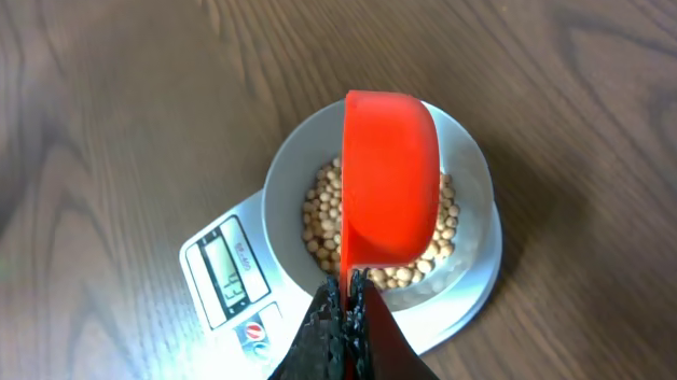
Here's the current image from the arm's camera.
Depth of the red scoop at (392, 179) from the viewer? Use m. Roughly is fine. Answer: approx. 0.09 metres
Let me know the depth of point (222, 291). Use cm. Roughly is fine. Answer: approx. 26 centimetres
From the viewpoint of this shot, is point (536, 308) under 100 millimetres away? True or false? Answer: false
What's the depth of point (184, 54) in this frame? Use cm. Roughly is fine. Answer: approx. 37 centimetres
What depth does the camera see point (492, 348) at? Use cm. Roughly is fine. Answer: approx. 22 centimetres
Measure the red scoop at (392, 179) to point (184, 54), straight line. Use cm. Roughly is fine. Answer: approx. 36 centimetres
